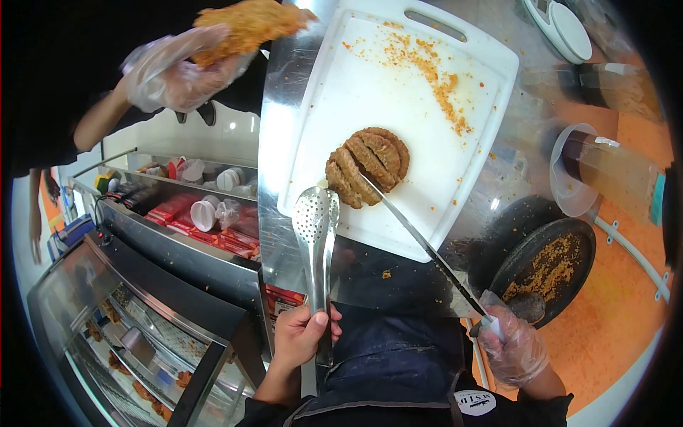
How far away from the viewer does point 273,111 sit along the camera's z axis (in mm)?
259

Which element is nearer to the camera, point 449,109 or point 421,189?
point 449,109

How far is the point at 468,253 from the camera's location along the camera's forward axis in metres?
0.318

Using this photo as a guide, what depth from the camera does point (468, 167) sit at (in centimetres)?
24.9

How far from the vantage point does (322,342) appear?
10.96 inches

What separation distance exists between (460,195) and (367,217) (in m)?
0.132

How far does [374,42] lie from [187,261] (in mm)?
585

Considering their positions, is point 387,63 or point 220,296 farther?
point 220,296

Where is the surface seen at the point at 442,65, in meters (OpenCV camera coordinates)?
(0.113, -0.180, 0.193)

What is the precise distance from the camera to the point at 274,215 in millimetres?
332

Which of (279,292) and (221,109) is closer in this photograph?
(279,292)

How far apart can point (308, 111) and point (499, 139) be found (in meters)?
0.259

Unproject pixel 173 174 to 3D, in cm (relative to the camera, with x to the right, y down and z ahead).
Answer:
(-101.5, -24.8, 96.1)

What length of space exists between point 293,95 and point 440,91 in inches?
7.24

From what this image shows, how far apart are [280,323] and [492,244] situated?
0.360m

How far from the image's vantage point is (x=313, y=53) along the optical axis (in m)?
0.220

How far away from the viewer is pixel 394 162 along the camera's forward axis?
23.7 cm

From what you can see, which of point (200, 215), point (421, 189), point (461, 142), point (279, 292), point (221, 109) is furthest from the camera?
point (221, 109)

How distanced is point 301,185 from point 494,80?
0.300 meters

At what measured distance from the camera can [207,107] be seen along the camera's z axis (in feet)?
3.293

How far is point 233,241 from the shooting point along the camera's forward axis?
0.746m

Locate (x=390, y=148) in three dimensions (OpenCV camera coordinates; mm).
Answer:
(48, -76, 229)

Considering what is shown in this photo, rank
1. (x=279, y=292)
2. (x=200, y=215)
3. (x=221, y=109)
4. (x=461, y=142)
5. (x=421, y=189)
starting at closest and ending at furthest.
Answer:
1. (x=461, y=142)
2. (x=421, y=189)
3. (x=279, y=292)
4. (x=200, y=215)
5. (x=221, y=109)
